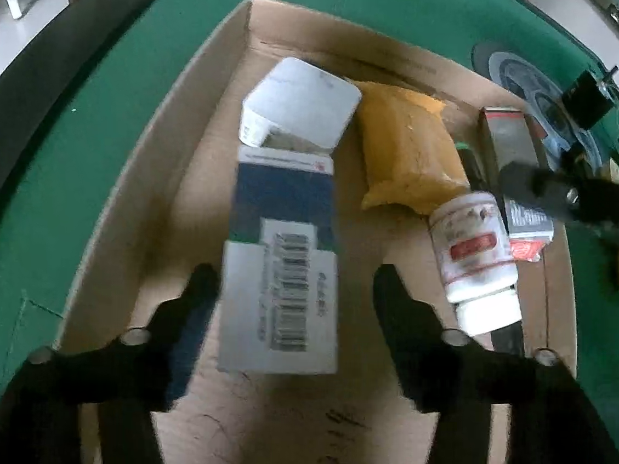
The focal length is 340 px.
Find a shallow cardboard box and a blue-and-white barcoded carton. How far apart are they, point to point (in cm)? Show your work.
Shallow cardboard box: at (255, 451), depth ≈ 9.1 cm
Blue-and-white barcoded carton: at (279, 251), depth ≈ 10.3 cm
Difference across the image ≈ 7.3 cm
Depth difference = 10.3 - 9.1 = 1.2 cm
Distance = sqrt(difference across the image^2 + depth difference^2) = sqrt(7.3^2 + 1.2^2) = 7.4 cm
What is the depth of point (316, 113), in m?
0.14
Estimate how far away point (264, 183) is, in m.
0.11
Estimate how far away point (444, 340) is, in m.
0.07
